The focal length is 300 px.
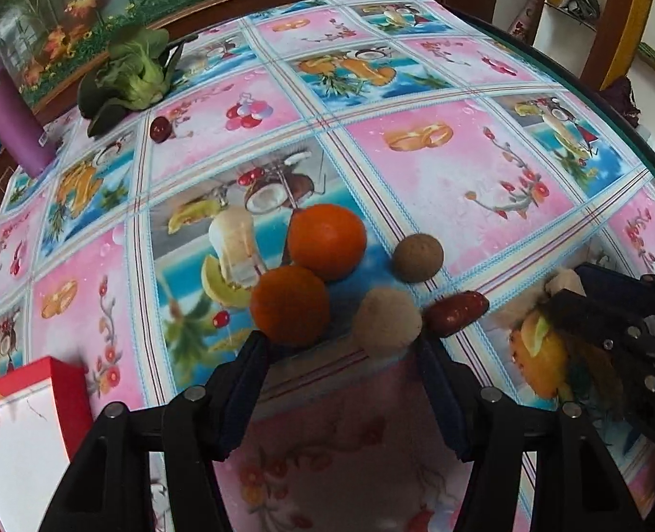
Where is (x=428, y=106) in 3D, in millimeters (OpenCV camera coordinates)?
(79, -126, 198)

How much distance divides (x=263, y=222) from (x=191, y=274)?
0.160 feet

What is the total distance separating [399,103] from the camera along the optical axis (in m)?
0.20

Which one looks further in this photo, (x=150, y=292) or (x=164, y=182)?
(x=164, y=182)

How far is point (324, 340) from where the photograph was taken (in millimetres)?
127

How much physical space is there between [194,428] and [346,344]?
3.01 inches

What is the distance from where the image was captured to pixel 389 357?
0.12 metres

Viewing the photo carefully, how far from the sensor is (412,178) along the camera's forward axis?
0.537 feet

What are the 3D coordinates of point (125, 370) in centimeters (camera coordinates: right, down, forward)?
(-11.0, 5.7, 12.5)

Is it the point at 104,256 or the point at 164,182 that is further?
the point at 164,182

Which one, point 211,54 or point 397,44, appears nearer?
point 397,44

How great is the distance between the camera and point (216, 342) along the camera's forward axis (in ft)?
0.43

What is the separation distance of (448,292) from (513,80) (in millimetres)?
275

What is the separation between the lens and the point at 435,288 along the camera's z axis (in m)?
0.13

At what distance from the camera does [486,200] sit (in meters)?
0.15

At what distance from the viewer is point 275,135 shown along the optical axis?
19.1cm

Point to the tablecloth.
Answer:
[440,176]

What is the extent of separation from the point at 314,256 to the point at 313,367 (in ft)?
0.16
